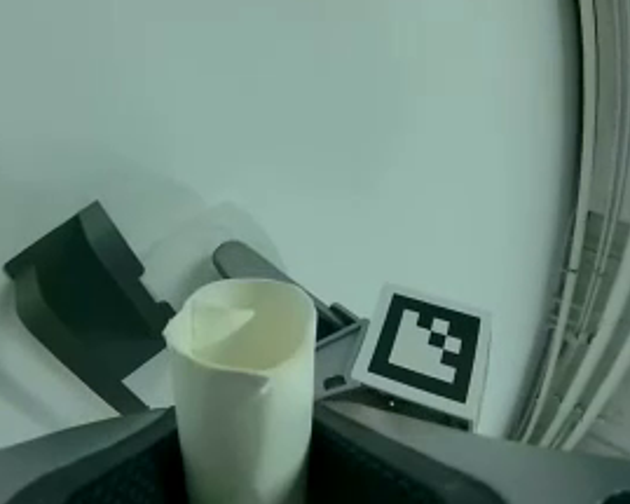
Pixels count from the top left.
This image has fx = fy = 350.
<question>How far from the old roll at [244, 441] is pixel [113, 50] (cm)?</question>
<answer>28.6</answer>
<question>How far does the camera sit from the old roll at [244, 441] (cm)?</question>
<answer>6.9</answer>
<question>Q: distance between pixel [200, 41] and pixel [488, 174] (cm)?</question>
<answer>67.4</answer>
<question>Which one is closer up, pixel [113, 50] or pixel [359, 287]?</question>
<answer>pixel [113, 50]</answer>
